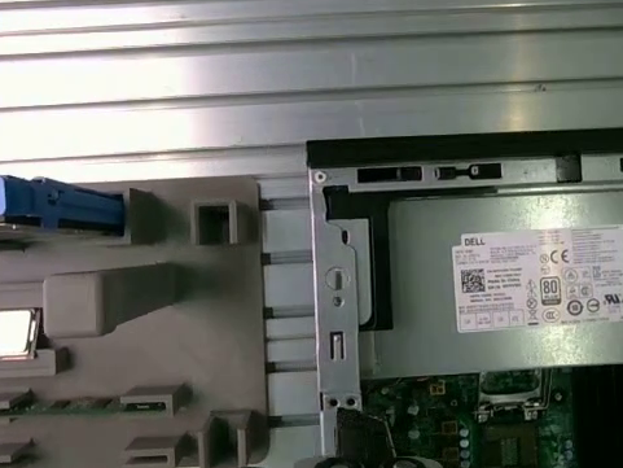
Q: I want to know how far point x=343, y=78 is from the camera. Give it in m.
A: 0.380 meters
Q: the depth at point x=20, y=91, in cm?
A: 38.5 centimeters
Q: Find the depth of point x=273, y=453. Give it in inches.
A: 14.8 inches
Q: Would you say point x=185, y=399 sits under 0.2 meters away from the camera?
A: no
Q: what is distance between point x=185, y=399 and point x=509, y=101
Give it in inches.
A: 12.8 inches
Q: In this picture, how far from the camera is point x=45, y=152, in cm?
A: 38.4 centimeters
